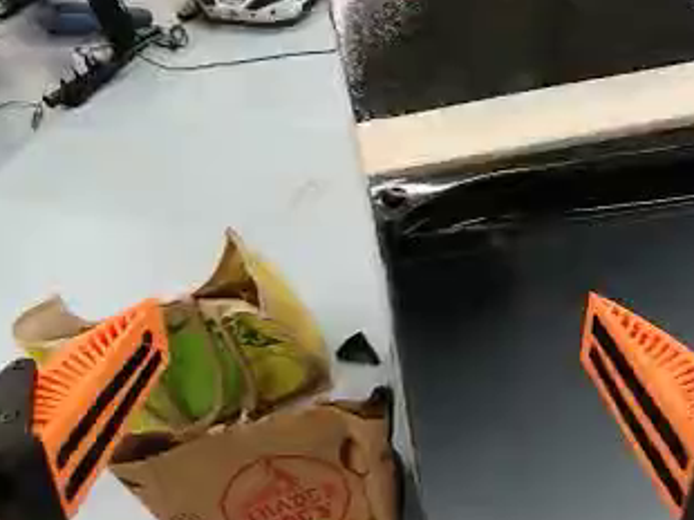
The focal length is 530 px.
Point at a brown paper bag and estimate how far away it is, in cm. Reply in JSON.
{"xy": [292, 498], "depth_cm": 72.3}
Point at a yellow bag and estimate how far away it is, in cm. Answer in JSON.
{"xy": [267, 341], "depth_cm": 92.9}
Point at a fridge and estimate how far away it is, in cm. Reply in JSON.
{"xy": [527, 397], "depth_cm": 41.2}
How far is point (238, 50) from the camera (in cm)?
208.3
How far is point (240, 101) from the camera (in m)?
1.807
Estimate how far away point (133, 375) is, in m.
0.161
